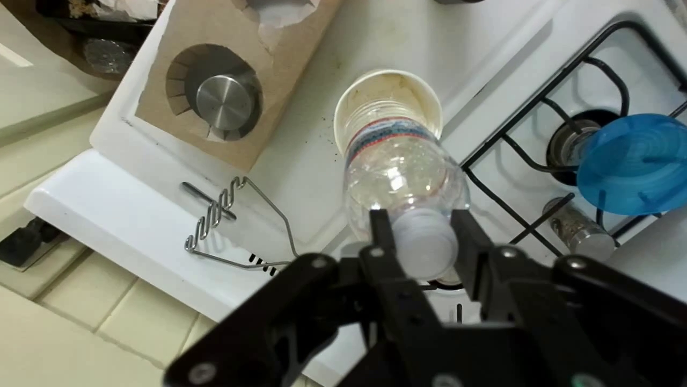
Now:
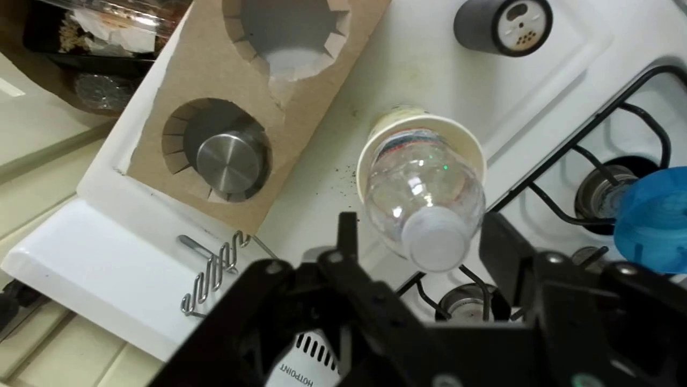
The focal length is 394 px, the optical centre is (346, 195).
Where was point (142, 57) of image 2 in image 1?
[145, 22]
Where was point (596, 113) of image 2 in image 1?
[562, 67]
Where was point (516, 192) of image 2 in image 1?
[490, 143]
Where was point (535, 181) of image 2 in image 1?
[508, 133]
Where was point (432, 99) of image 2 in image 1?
[409, 52]
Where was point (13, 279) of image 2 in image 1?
[35, 216]
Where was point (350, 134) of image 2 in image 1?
[335, 85]
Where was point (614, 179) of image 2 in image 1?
[581, 131]
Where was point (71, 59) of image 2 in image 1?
[80, 26]
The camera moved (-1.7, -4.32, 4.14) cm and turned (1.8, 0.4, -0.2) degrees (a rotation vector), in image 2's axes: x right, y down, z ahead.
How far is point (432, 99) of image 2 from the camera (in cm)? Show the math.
Match in image 1: (409, 52)
Lens distortion: small
With the camera's turn undone = (409, 52) rotated by (-1.8, -0.4, 0.2) degrees = (406, 66)
Parallax in y = 66 - 99 = -33 px
Pixels from centre = 66 - 195 = -129 px
Depth = (focal length * move down - pixels from centre * move ahead) / parallax = (394 * (-4.32) - (-129) * 4.14) / (-33) = (-1702.08 - (-534.06)) / (-33) = -1168.02 / (-33) = 35.4 cm
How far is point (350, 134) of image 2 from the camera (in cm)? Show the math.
Match in image 1: (335, 85)
Lens distortion: small
With the camera's turn undone = (335, 85) rotated by (-1.8, -0.4, 0.2) degrees = (333, 98)
Parallax in y = 98 - 134 = -36 px
Pixels from centre = 98 - 195 = -97 px
Depth = (focal length * move down - pixels from centre * move ahead) / parallax = (394 * (-4.32) - (-97) * 4.14) / (-36) = (-1702.08 - (-401.58)) / (-36) = -1300.5 / (-36) = 36.1 cm
